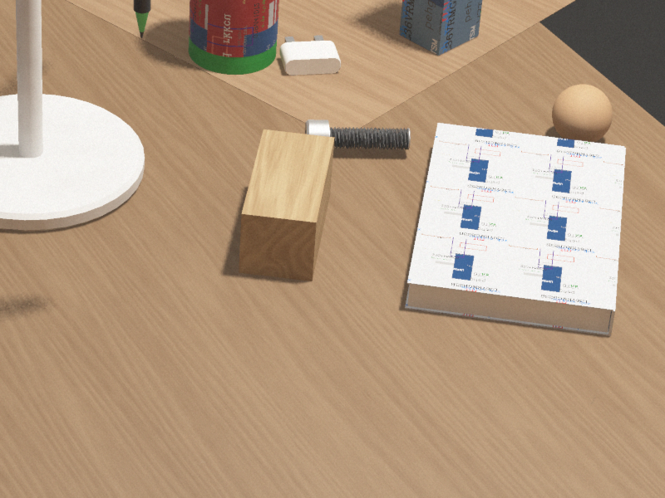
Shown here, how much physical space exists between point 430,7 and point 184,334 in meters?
0.399

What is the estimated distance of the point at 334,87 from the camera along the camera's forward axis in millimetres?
1690

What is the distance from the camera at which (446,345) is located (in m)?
1.449

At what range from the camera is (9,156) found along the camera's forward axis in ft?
5.138

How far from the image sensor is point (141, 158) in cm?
157.6

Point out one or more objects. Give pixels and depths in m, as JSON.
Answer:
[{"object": "book", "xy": [519, 230], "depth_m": 1.520}, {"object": "ball", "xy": [582, 114], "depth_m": 1.619}]

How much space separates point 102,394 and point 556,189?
36.0 cm

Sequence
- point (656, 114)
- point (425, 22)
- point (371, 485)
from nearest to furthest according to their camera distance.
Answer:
1. point (371, 485)
2. point (425, 22)
3. point (656, 114)

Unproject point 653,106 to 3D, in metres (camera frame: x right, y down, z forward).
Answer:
(0.407, -0.181, 2.937)

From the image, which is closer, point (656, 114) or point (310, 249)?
point (310, 249)

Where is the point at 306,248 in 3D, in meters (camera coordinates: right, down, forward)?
(-0.017, 0.000, 1.481)

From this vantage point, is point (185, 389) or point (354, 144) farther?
point (354, 144)

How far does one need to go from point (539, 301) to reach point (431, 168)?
15.5 centimetres

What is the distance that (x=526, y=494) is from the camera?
1340 millimetres

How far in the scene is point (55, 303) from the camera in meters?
1.460

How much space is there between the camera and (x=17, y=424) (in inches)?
53.64

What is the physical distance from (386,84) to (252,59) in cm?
10.0

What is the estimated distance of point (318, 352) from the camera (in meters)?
1.436
